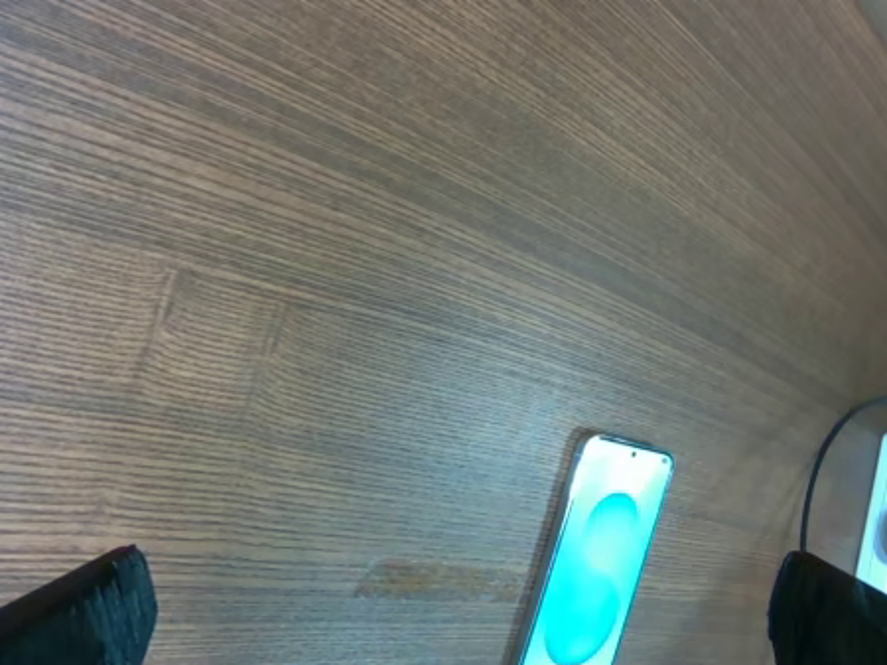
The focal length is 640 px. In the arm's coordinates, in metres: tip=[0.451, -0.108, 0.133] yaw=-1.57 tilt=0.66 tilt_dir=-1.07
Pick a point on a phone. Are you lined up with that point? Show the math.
Phone: at (621, 470)
Where the gripper would land if lowered straight down: (223, 398)
Offset right in the picture ≈ 0.192 m
Offset up in the picture ≈ -0.059 m
Picture right, in the arm's axes = (cos(yaw), sin(yaw)) = (cos(-1.57), sin(-1.57)) = (0.001, -1.000)
Picture up, in the arm's axes = (-sin(yaw), cos(yaw)) = (1.000, 0.001)
Move = offset right * picture right + offset up * picture up = 0.192 * (0.001, -1.000) + (-0.059) * (1.000, 0.001) = (-0.059, -0.192) m
Target = tip + move = (0.451, -0.108) + (-0.059, -0.192) = (0.392, -0.300) m
Distance to move = sqrt((-0.059)^2 + (-0.192)^2) = 0.201 m
Lined up (within 0.02 m)? 0.201 >= 0.02, so no
